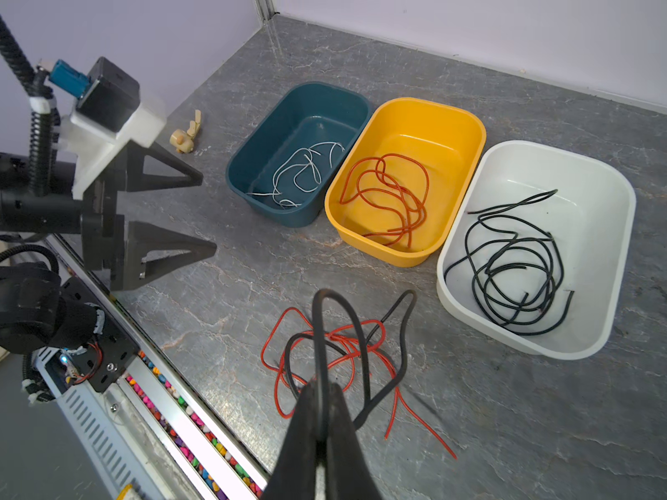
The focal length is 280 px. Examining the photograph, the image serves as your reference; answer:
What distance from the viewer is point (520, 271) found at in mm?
379

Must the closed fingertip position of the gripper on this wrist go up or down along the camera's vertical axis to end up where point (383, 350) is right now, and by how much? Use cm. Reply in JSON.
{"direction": "down", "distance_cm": 7.1}

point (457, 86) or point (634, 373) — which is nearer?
point (634, 373)

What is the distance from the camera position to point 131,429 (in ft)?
1.180

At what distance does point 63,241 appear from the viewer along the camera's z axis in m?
0.503

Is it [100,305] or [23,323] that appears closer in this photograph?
[23,323]

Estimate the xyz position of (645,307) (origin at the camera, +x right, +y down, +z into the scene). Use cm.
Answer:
(36.3, 6.3, 35.0)

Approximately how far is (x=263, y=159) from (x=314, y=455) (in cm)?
48.7

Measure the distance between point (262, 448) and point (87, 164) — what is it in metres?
0.327

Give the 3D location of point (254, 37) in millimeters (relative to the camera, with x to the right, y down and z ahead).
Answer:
(-205, -514, 694)

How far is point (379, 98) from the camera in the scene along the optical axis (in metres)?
0.544

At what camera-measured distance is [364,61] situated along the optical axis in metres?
0.594

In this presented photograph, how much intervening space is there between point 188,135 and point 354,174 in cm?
36.0

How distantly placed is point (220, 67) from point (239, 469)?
75.9 centimetres

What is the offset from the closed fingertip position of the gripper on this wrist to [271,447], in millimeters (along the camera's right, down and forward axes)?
(-68, 171, 240)

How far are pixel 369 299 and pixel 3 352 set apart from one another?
0.570 metres

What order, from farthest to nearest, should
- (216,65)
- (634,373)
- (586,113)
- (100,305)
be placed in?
(216,65) > (586,113) > (100,305) > (634,373)

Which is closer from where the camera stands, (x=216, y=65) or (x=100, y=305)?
(x=100, y=305)

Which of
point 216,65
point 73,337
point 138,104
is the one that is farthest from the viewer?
point 216,65

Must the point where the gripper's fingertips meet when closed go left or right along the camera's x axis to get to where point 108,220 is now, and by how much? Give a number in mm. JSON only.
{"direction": "left", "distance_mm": 180}

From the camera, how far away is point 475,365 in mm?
346

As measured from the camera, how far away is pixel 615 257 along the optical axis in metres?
0.315

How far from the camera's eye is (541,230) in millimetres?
379

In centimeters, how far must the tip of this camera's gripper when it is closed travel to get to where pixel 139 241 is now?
19.1

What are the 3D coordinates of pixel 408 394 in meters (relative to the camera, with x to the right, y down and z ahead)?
(0.087, 0.159, 0.341)

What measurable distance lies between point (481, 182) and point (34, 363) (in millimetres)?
718

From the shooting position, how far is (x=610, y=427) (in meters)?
0.310
